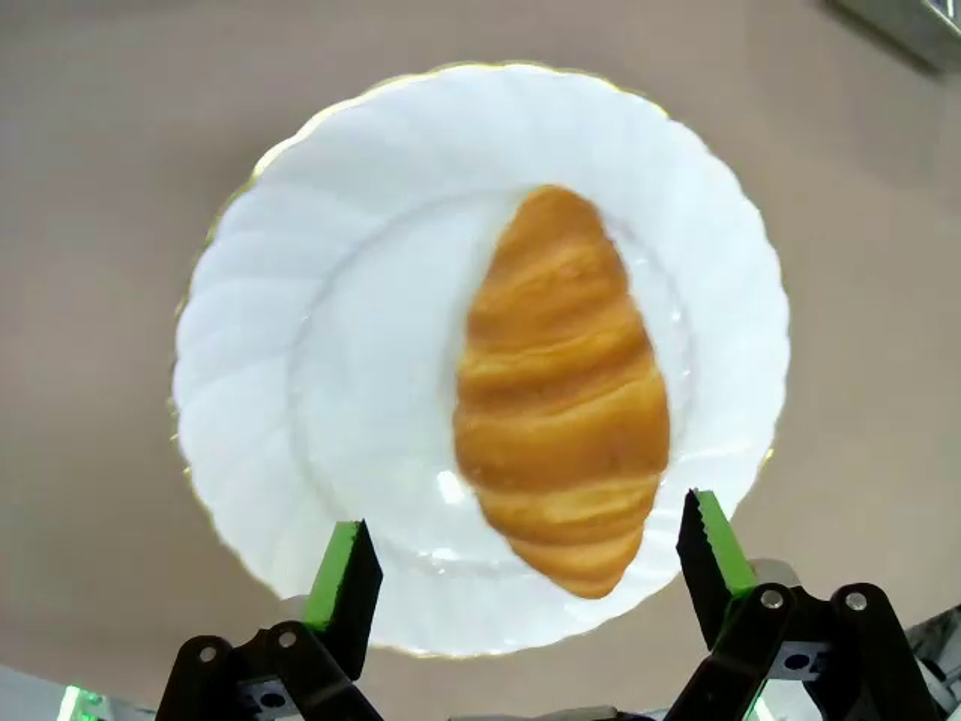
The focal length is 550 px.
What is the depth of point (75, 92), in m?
0.13
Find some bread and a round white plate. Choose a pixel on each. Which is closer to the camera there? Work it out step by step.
Bread: at (563, 391), depth ≈ 14.8 cm
Round white plate: at (302, 377), depth ≈ 16.9 cm
Depths: 14.8 < 16.9
Answer: bread
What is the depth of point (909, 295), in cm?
21.0
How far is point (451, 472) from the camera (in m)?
0.19
